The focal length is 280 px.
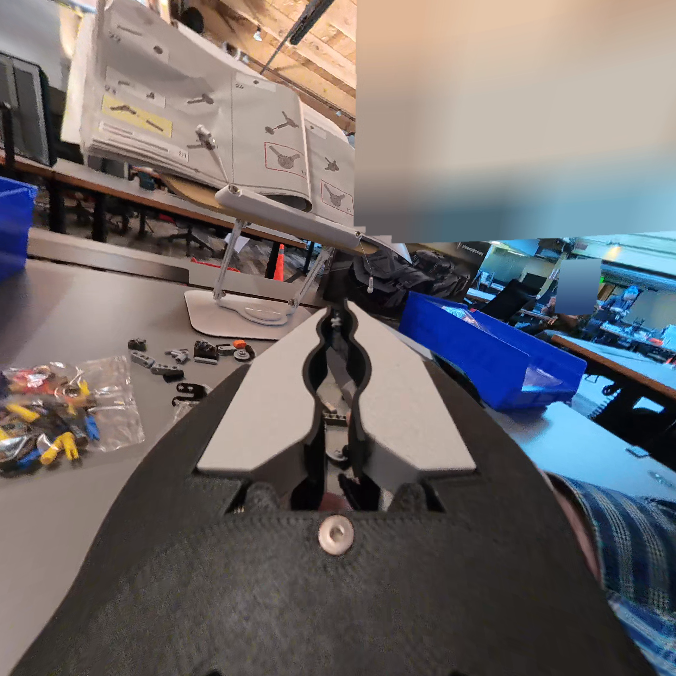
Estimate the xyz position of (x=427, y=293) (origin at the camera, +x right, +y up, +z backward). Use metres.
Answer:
(0.242, 0.121, -0.764)

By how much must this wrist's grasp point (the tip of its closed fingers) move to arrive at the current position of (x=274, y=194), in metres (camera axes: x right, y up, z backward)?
(-0.080, 0.166, -0.206)

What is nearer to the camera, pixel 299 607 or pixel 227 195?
pixel 299 607

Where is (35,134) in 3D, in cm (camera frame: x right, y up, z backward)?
(-113.6, 76.2, -106.3)

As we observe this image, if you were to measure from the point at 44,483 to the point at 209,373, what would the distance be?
0.490ft

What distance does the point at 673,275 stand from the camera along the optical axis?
14.752 ft

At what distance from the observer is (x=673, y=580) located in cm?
16.0

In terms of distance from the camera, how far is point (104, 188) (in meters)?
1.32

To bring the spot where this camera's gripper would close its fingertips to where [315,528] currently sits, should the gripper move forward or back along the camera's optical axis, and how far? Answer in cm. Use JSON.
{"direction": "back", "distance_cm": 10.1}

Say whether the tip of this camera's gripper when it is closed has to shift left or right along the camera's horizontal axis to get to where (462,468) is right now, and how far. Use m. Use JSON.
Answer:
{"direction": "right", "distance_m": 0.028}

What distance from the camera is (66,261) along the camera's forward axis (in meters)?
0.43

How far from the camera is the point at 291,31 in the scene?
3.87 m

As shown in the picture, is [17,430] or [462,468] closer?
[462,468]

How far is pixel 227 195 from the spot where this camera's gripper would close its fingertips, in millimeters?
262

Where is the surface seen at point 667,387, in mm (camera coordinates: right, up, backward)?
(1332, -201, -1145)

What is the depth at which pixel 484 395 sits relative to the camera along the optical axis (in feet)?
1.53

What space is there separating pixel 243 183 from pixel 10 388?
11.49 inches

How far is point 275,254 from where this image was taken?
2123mm

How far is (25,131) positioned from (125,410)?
5.121 feet

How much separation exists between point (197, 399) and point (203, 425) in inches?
7.96

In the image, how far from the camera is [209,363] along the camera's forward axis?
12.41 inches

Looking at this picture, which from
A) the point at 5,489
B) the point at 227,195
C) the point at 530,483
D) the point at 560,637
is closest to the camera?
the point at 560,637

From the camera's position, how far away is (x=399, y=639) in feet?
0.13

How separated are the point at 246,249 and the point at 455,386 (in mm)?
5358

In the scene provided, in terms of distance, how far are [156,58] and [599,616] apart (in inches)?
20.21

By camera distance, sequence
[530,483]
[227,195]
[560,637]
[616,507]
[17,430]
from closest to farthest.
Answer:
[560,637] < [530,483] < [17,430] < [616,507] < [227,195]
